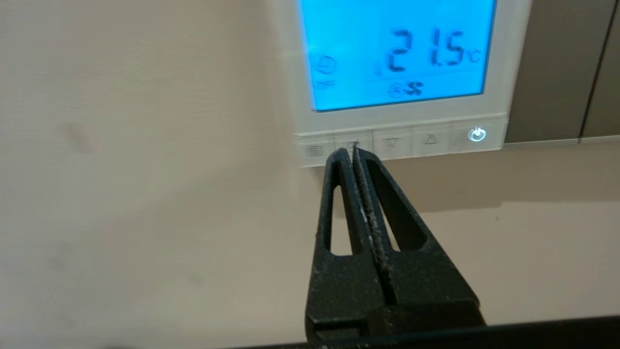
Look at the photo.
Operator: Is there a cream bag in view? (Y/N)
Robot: N
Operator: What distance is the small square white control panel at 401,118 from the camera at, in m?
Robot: 0.119 m
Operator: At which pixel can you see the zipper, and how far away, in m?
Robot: I can't spot any zipper.
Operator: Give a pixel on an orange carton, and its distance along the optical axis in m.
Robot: I don't see an orange carton.
